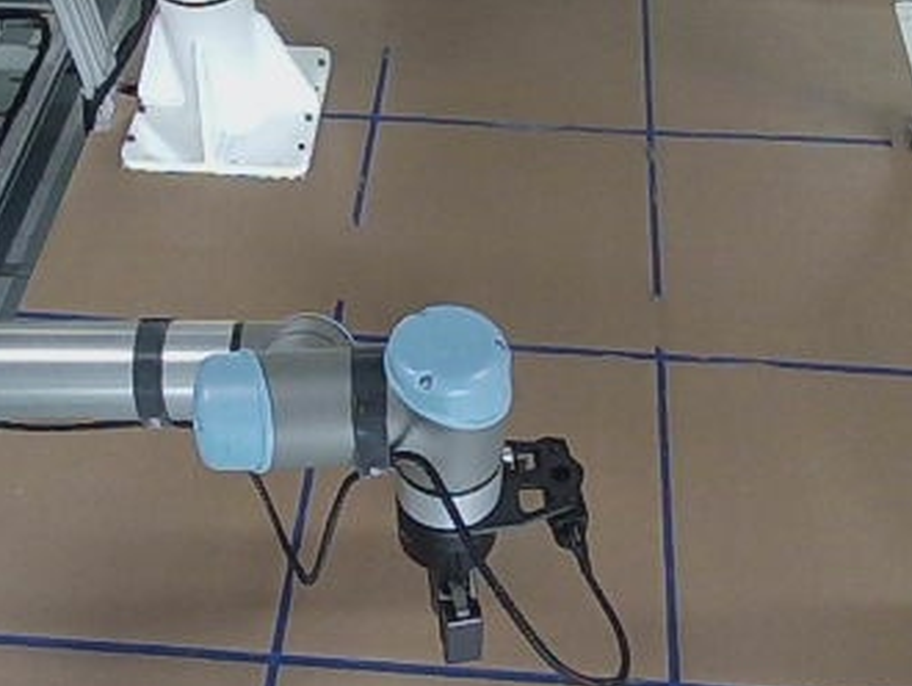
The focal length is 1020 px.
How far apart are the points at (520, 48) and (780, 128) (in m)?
0.411
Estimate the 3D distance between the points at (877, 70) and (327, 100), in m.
0.831
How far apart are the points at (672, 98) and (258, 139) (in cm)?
60.7
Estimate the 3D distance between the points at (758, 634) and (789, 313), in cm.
43.1
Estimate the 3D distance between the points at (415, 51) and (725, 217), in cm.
54.9
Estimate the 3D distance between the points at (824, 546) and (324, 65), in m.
0.989
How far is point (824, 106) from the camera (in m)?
1.501
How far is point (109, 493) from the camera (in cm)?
113.2
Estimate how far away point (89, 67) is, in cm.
141.1
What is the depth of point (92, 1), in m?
1.363
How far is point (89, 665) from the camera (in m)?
1.018
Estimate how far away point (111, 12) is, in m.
1.379
